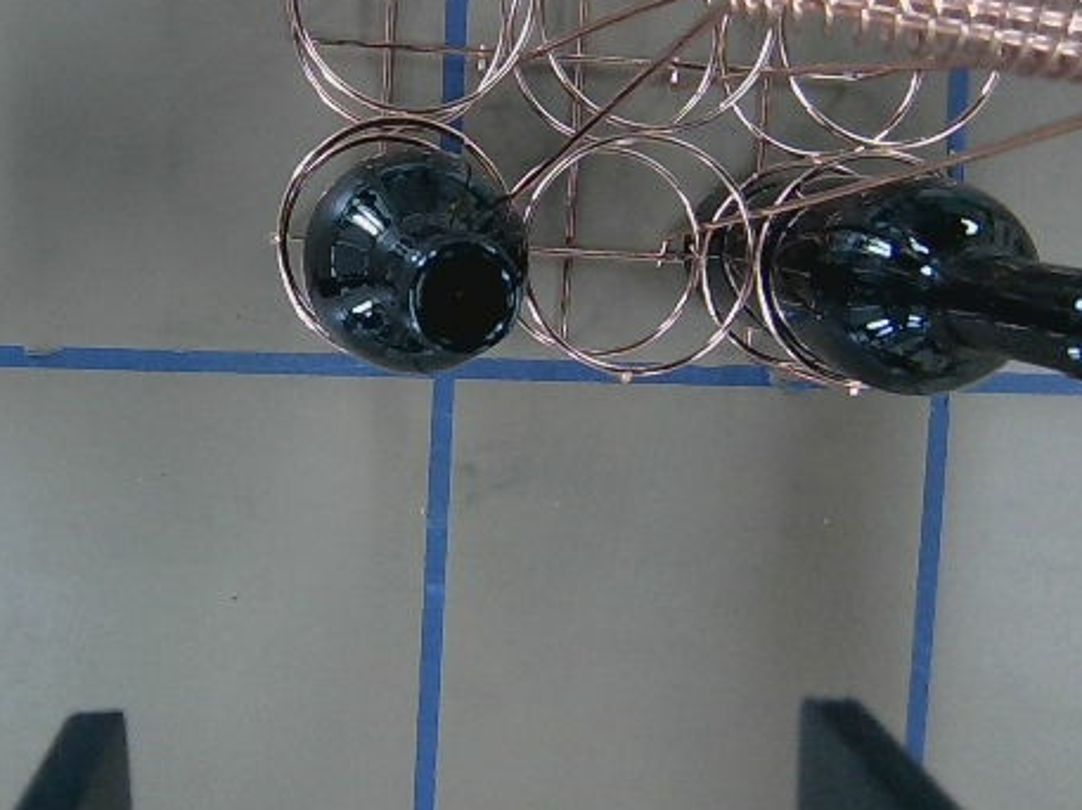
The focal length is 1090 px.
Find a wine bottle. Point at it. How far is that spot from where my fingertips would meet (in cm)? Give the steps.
Where the fingertips would meet: at (457, 728), depth ~ 16.0 cm
Wine bottle: at (403, 318), depth ~ 25.3 cm
Forward = object depth - fingertip depth = 25.3 - 16.0 = 9.3 cm
Right of the fingertips ~ -0.6 cm
Down from the fingertips ~ -6.0 cm
Straight-line distance = sqrt(forward**2 + right**2 + down**2) = sqrt(9.3**2 + (-0.6)**2 + (-6.0)**2) = 11.1 cm
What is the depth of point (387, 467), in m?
0.502
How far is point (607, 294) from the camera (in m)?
0.502
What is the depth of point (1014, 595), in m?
0.524
